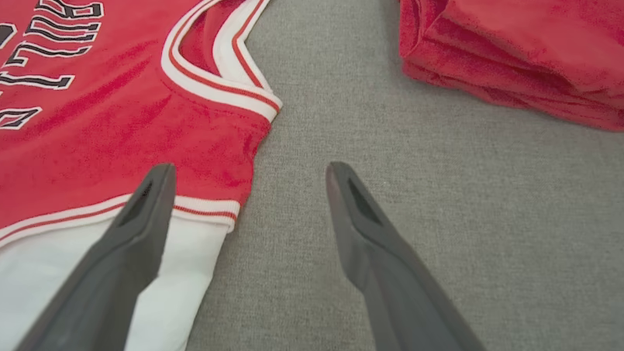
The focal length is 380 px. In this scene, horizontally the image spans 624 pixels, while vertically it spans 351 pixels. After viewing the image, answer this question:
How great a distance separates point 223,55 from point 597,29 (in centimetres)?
22.7

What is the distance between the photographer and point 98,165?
19.0 cm

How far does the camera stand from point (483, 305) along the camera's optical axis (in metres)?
0.178

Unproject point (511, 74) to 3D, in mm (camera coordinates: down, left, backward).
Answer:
(-55, -106, -213)

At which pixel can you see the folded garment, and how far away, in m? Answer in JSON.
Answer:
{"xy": [528, 34], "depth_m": 0.197}

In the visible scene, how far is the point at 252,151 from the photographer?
20.0 cm

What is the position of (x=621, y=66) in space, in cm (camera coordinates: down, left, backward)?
(-5.6, -15.8, -20.6)

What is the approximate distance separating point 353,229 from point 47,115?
208mm

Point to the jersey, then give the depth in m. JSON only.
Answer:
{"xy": [61, 142], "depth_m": 0.195}

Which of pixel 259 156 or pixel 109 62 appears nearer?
pixel 259 156

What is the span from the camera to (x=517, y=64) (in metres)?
0.207

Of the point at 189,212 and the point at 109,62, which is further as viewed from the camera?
the point at 109,62

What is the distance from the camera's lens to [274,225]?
0.187 meters

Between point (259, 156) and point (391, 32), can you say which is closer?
point (259, 156)

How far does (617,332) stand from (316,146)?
0.153 meters

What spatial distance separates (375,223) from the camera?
0.287ft

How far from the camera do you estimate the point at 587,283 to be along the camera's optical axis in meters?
0.186

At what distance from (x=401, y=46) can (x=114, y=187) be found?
0.172 m

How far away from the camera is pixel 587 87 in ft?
0.659
